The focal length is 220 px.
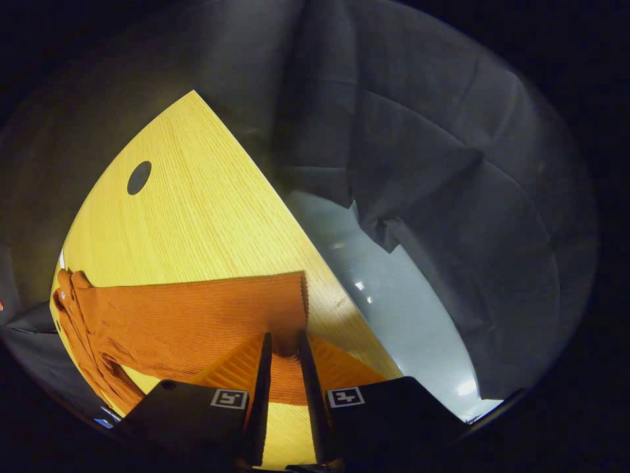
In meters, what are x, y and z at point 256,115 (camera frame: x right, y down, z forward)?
(-0.113, -0.291, 0.365)

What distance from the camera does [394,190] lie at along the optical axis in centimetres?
57.0

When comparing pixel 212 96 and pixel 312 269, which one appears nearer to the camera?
pixel 312 269

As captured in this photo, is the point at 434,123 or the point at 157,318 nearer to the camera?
the point at 157,318

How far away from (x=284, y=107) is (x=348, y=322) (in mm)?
472

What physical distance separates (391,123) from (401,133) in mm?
33

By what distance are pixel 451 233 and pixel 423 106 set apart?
1.173 feet

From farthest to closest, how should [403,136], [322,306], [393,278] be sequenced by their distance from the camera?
[393,278] > [403,136] > [322,306]

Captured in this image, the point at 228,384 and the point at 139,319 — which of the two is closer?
the point at 228,384

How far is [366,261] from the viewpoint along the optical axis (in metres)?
0.851

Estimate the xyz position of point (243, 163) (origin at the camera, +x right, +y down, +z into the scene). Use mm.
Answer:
(-64, -77, 177)

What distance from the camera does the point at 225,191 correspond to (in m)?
0.173

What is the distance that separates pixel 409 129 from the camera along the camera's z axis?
353mm

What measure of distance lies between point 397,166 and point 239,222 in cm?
45.9

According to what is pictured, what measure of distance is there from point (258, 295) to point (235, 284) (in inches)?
0.86

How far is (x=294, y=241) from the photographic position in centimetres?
15.3

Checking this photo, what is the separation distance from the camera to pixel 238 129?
376mm

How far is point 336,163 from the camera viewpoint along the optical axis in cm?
66.0

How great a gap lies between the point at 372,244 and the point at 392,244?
8.9cm

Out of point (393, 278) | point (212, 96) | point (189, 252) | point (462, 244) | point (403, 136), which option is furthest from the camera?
point (393, 278)

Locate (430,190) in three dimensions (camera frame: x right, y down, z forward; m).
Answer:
(0.285, -0.124, 0.447)

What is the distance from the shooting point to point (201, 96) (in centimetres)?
26.1

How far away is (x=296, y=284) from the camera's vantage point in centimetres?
14.4
